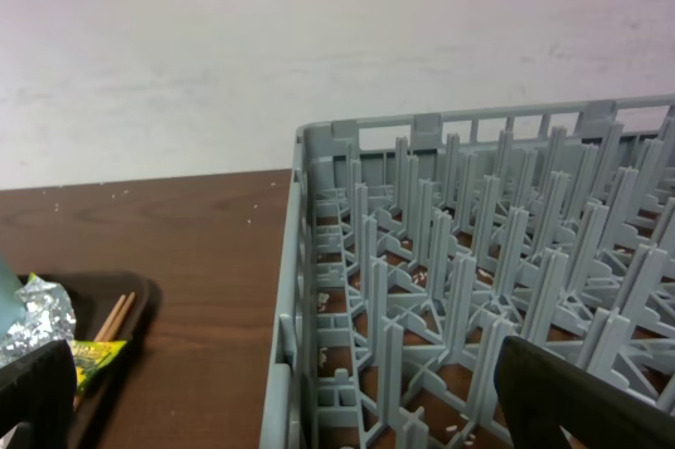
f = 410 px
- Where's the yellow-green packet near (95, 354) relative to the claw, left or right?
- left
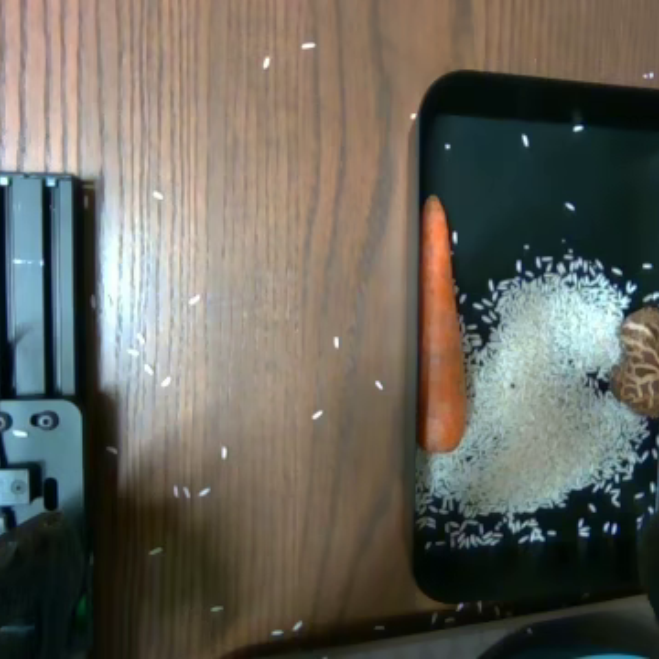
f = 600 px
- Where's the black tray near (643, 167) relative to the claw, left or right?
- right
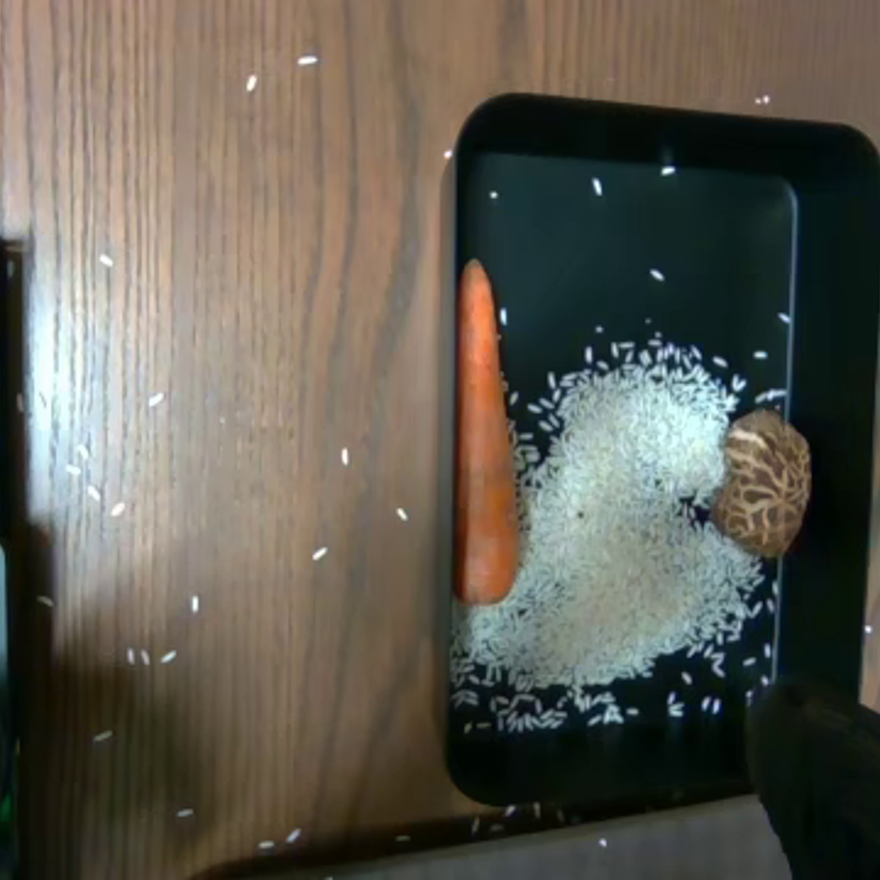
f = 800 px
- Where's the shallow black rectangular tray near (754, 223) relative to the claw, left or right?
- right
